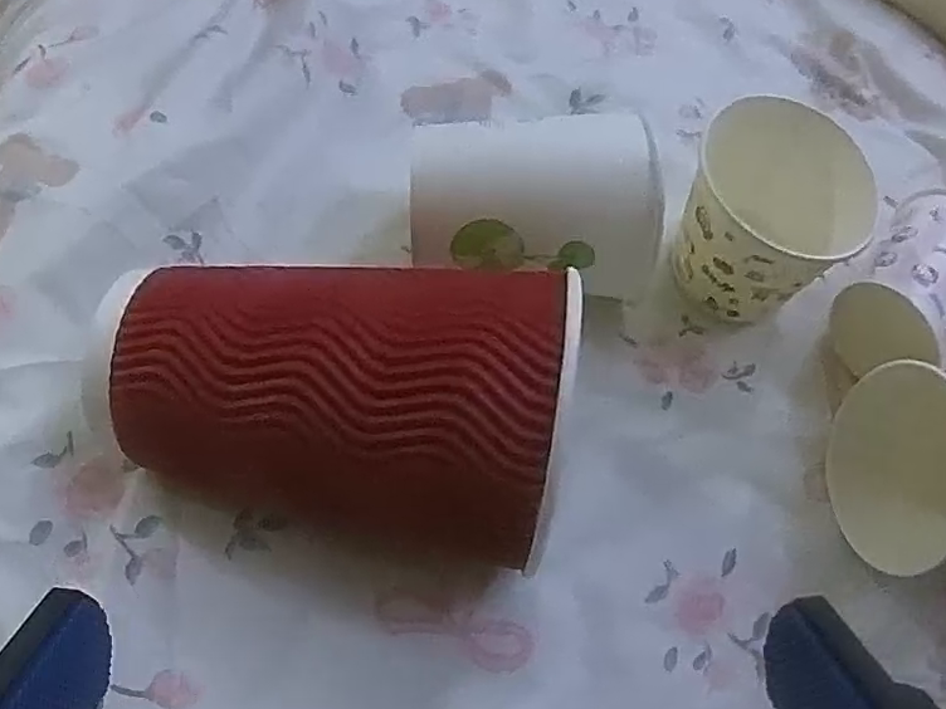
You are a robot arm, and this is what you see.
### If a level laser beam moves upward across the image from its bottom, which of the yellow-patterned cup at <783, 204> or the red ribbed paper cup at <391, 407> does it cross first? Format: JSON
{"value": "the red ribbed paper cup"}

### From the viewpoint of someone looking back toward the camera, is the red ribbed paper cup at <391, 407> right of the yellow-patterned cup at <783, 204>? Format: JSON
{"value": "yes"}

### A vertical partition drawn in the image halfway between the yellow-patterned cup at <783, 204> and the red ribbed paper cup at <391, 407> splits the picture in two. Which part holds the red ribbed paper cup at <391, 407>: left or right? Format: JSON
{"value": "left"}

